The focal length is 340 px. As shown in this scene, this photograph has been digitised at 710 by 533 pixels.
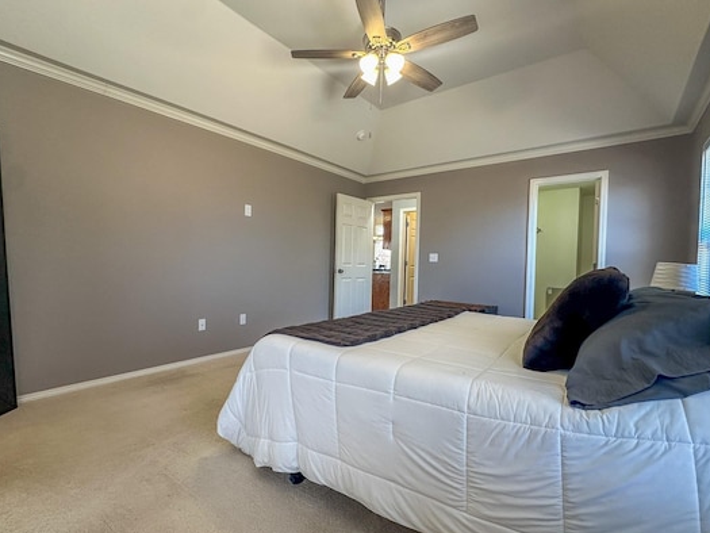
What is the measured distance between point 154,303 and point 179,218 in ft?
2.78

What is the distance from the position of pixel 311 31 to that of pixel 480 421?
10.4ft

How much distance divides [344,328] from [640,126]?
3698 mm

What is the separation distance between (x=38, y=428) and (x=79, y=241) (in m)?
1.36

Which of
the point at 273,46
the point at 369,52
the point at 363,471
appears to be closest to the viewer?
the point at 363,471

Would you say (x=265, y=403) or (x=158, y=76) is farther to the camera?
(x=158, y=76)

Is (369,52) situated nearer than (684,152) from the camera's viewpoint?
Yes

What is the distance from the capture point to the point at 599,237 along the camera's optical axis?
380cm

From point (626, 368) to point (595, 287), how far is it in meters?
0.35

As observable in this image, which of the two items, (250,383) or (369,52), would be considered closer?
(250,383)

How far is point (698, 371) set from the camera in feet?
2.98

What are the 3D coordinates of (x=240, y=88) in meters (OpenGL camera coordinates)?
(-1.13, 1.72, -3.24)

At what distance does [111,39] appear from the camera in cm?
243

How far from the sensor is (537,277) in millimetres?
5676

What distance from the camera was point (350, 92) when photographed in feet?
10.1

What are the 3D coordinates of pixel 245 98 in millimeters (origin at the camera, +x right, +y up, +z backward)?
(-1109, 1680, -3348)

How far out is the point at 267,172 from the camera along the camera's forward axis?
4.06 meters

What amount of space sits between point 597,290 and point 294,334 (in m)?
1.24

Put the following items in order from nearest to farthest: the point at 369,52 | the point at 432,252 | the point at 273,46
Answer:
the point at 369,52 → the point at 273,46 → the point at 432,252

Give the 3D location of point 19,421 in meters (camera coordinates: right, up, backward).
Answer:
(-2.17, -1.00, -2.07)

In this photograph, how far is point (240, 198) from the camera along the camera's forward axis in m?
3.76

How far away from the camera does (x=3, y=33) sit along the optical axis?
2095 mm

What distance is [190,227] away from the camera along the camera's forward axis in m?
3.32
